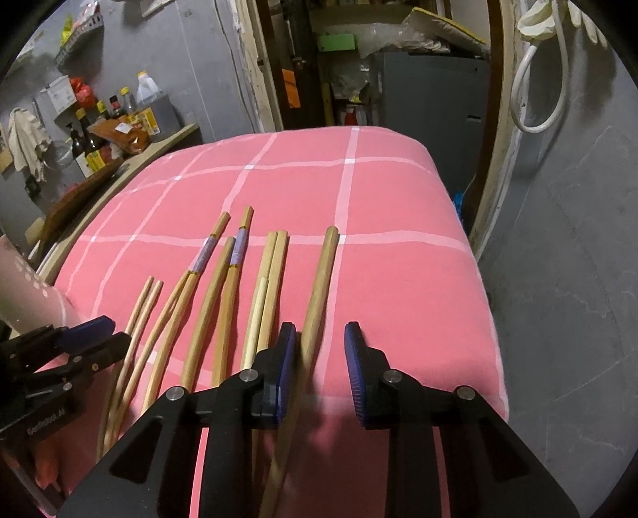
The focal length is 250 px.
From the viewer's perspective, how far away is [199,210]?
0.703 ft

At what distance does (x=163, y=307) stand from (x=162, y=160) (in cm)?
34.6

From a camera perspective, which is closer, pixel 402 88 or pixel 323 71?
pixel 402 88

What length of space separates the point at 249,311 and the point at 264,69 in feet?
2.23

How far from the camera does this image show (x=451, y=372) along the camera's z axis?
0.330 ft

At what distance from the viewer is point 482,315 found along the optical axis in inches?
4.63

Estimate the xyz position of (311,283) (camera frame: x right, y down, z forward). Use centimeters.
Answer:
(-0.3, 1.1, 14.6)

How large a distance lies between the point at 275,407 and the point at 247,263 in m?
0.11

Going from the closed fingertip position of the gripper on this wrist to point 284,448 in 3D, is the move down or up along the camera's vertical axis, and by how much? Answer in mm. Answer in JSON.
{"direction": "down", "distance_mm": 47}

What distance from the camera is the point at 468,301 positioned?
0.12m

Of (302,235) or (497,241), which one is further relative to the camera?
(497,241)

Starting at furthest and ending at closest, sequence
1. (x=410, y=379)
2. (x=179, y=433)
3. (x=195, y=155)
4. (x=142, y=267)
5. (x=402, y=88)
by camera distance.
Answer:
(x=402, y=88) → (x=195, y=155) → (x=142, y=267) → (x=410, y=379) → (x=179, y=433)

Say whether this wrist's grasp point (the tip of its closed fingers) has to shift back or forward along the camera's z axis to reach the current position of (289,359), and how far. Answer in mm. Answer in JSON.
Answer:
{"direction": "back", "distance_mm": 38}

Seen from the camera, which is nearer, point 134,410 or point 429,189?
point 134,410

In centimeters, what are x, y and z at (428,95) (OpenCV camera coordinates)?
(43.6, -66.7, 71.4)

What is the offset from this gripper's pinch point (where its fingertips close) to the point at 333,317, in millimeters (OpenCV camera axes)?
(8, -9, 2)

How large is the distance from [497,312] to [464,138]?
2.426 feet

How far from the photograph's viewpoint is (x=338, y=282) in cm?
14.4

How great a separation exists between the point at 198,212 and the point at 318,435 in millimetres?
210

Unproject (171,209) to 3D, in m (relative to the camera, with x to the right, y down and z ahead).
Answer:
(-0.156, -0.060, 0.225)

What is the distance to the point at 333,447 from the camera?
89 mm

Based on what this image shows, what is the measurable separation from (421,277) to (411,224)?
45 millimetres

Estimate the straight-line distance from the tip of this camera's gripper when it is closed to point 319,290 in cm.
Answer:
2.4

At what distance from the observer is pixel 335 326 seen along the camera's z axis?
0.420 feet

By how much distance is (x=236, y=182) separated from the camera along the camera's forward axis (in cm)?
23.2

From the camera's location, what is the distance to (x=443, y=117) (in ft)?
2.52

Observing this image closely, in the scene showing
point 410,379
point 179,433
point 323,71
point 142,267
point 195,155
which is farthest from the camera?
point 323,71
